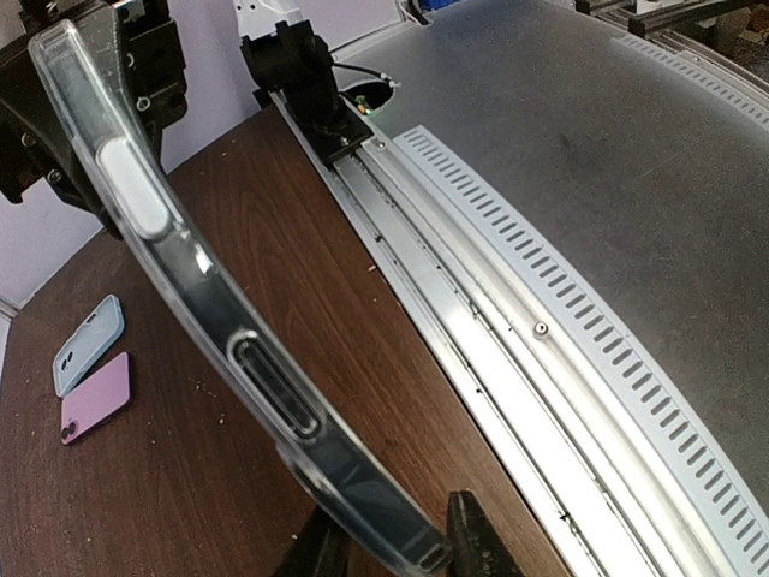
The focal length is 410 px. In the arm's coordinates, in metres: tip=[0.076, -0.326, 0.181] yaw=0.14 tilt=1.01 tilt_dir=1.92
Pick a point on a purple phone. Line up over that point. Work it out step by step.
Purple phone: at (102, 393)
Going straight down, the gripper lands at: (399, 510)
Gap right in the picture ≈ -0.404 m
Gap up in the picture ≈ 0.098 m
Picture right, in the arm's axes = (cos(yaw), sin(yaw)) = (cos(0.14), sin(0.14)) = (0.990, 0.140)
Picture up, in the arm's axes = (-sin(yaw), cos(yaw)) = (-0.140, 0.990)
Move = gap right × picture right + gap up × picture up = -0.404 × (0.990, 0.140) + 0.098 × (-0.140, 0.990) = (-0.414, 0.040) m
Goal = tip + move = (0.076, -0.326) + (-0.414, 0.040) = (-0.338, -0.286) m
Distance to move = √((-0.414)² + 0.040²) = 0.416 m
Lined up before the move (within 0.02 m)? 0.416 ≥ 0.02, so no
